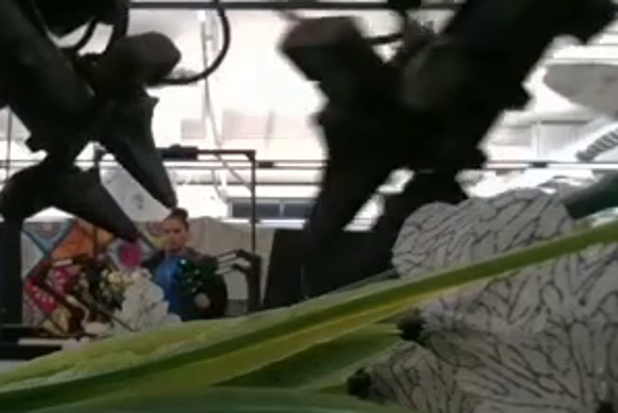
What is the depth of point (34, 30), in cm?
48.1
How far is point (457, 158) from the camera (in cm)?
36.8
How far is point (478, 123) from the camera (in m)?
0.35
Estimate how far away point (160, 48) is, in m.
0.45
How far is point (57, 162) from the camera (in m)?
0.51
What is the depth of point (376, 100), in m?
0.33
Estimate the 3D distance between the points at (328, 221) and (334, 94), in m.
0.11
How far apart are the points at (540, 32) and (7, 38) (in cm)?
33.8
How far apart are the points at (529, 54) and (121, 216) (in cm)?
29.7
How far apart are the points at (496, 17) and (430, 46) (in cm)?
3.5
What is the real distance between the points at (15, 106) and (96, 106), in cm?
5.9
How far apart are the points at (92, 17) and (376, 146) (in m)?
0.29
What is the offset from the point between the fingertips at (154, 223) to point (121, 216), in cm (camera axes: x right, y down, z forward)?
-2.7, -0.6, 1.6
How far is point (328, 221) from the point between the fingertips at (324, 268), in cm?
3.1
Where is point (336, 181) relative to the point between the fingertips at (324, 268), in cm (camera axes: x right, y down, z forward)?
0.4, -4.5, -1.3
